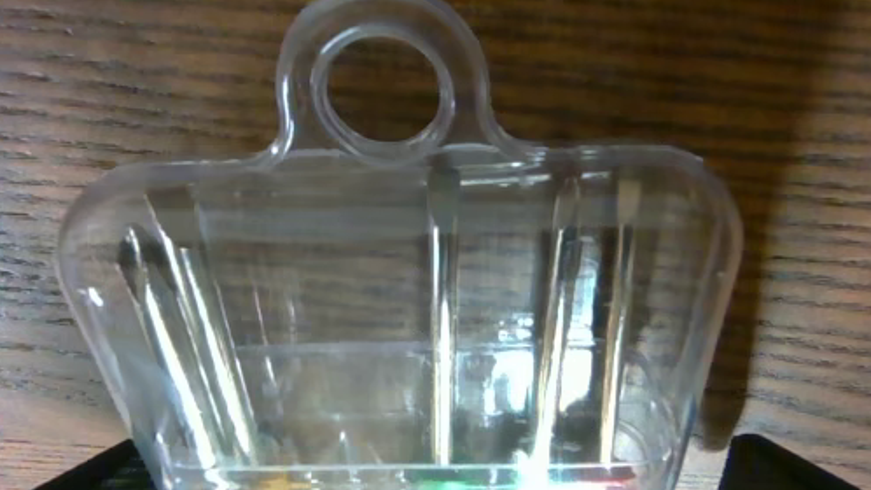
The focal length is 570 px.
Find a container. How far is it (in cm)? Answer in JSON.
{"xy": [399, 321], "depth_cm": 8.3}
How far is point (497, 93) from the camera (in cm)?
6.8
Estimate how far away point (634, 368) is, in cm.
8.6
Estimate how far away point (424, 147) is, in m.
0.071
